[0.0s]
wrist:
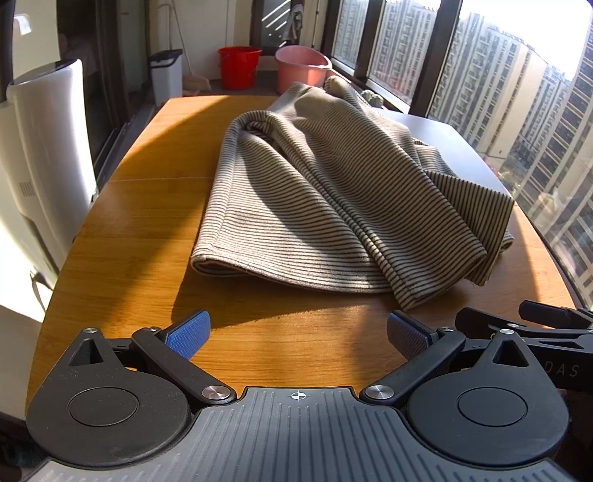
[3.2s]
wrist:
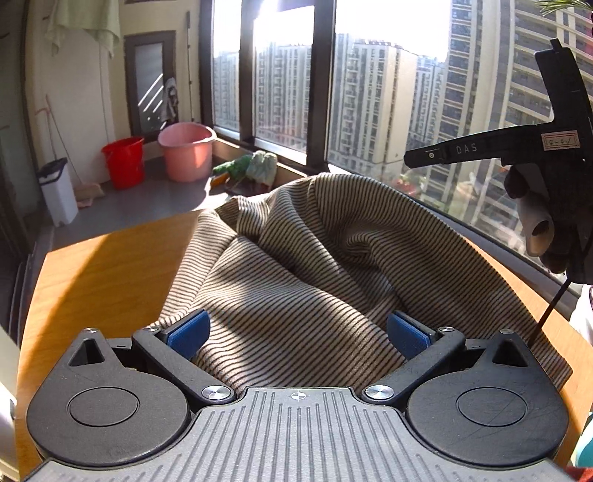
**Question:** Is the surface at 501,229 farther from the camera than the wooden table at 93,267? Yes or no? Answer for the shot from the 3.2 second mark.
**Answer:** Yes

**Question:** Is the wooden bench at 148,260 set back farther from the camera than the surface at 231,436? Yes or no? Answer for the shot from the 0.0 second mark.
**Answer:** Yes

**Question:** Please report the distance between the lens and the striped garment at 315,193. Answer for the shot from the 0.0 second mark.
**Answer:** 26.0 cm.

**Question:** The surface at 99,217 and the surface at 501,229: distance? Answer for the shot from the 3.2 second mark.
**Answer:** Straight line: 207.2 cm.

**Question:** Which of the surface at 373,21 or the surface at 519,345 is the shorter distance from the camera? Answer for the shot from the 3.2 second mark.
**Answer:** The surface at 519,345, I think.

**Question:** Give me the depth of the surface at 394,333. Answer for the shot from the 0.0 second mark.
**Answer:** The camera is 12.5 cm from the surface at 394,333.

